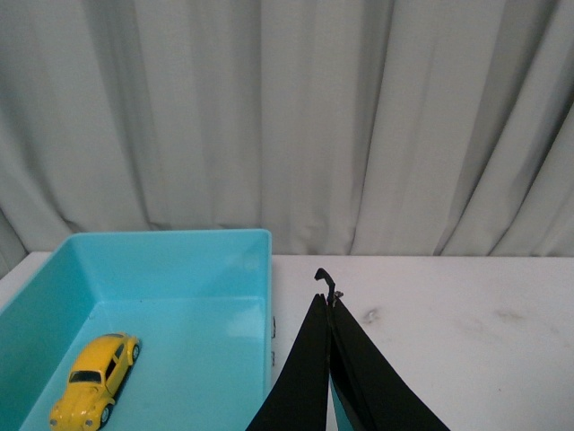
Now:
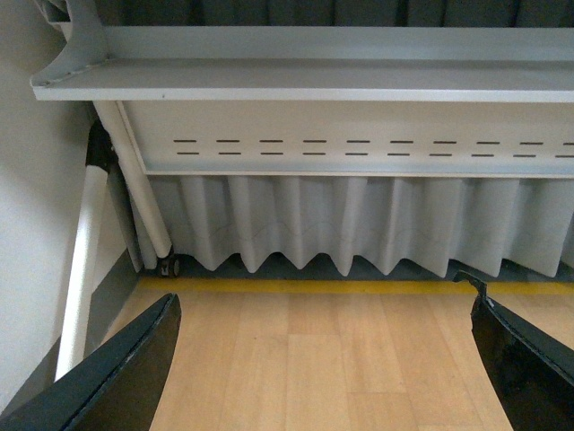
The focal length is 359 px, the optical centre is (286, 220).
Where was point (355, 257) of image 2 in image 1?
hidden
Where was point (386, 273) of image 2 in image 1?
hidden
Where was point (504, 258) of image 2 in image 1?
hidden
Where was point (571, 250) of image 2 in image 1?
out of view
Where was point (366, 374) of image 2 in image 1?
hidden
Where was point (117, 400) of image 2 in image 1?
on the gripper
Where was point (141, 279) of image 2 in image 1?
hidden
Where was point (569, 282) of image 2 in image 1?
out of view
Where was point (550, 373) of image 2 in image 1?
on the gripper
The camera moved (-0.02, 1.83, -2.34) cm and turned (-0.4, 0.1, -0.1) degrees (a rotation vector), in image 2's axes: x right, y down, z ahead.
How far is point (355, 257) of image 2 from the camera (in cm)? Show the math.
In image 1: hidden, so can't triangulate
Estimated depth: about 97.2 cm
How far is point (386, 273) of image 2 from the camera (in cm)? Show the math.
In image 1: hidden, so can't triangulate
Estimated depth: about 91.1 cm
